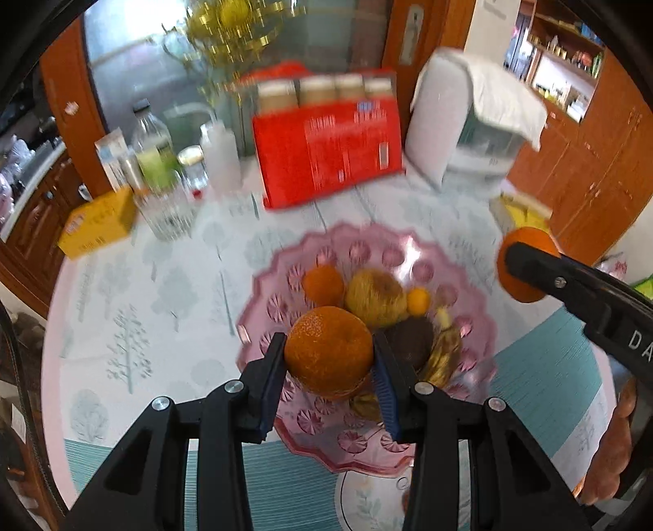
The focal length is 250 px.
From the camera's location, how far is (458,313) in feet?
0.900

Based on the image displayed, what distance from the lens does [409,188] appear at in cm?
46.4

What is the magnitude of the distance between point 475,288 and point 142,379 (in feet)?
1.420

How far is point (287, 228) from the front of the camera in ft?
1.253

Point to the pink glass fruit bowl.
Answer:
(412, 255)

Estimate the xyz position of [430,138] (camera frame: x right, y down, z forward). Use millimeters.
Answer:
(209, -274, 412)

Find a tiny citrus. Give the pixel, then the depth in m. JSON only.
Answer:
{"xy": [418, 301], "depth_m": 0.276}

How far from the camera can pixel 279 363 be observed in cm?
9.7

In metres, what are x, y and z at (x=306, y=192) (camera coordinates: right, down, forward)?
(-0.029, -0.132, 0.376)

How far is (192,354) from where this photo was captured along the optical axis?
266 millimetres

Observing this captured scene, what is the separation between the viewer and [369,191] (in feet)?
1.459

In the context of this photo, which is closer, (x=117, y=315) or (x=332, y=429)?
(x=332, y=429)

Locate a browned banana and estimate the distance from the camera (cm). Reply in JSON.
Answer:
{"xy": [443, 360], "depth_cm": 22.1}

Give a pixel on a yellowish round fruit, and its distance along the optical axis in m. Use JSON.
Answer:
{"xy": [376, 298], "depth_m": 0.256}

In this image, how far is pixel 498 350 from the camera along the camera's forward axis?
0.295m

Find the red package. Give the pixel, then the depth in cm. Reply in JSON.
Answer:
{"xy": [329, 153], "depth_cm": 35.6}

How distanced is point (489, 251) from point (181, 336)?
51.8 cm

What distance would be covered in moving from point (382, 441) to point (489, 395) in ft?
0.595

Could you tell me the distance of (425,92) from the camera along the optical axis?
0.368 m

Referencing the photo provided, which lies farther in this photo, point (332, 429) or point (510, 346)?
point (510, 346)

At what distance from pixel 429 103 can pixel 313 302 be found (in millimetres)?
434

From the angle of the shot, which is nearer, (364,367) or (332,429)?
(364,367)

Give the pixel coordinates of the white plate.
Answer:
[367, 507]
